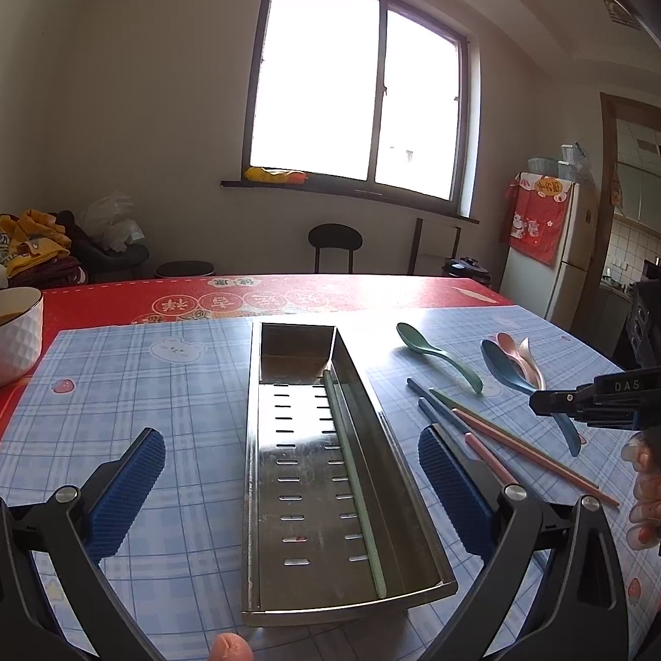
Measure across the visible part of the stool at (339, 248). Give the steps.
Physical span ~ 20.8 cm
Opposite edges: (313, 248), (359, 249)
Span in the image = sqrt((359 - 313)**2 + (249 - 248)**2) = 46 px
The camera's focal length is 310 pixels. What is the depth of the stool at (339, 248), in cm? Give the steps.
Distance = focal length * physical span / span in the image = 310 * 20.8 / 46 = 140.2 cm
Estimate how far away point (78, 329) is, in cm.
35.6
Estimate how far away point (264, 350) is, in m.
0.343
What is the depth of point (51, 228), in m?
0.682
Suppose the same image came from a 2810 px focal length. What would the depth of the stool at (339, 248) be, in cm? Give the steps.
Distance = focal length * physical span / span in the image = 2810 * 20.8 / 46 = 1270.6 cm
